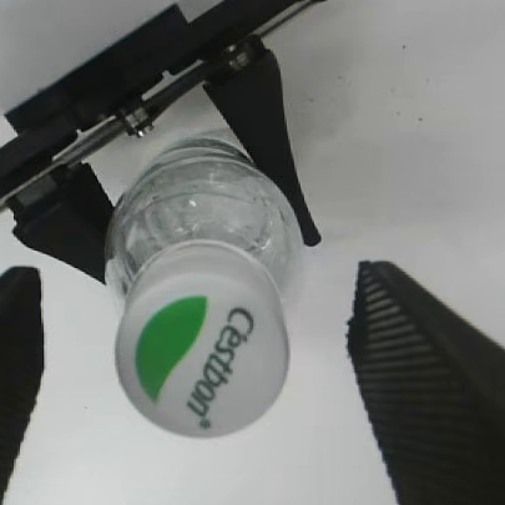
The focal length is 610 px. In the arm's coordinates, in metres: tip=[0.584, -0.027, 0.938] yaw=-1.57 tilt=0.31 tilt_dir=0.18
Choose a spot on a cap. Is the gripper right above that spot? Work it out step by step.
Cap: pixel (202, 355)
Spot straight below the gripper: (200, 311)
Gap right in the image ≈ 0.001 m
Gap up in the image ≈ -0.003 m
Image right, in the arm's axes = (cos(yaw), sin(yaw)) = (cos(-1.57), sin(-1.57)) = (0.001, -1.000)
Image up, in the arm's axes = (-sin(yaw), cos(yaw)) = (1.000, 0.001)
Move = gap right × image right + gap up × image up = 0.001 × (0.001, -1.000) + (-0.003) × (1.000, 0.001) = (-0.003, -0.001) m
New position = tip + move = (0.584, -0.027) + (-0.003, -0.001) = (0.581, -0.028) m
Length of the move = √((-0.003)² + (-0.001)²) = 0.003 m
Lined up (within 0.02 m)? 0.003 < 0.02, so yes
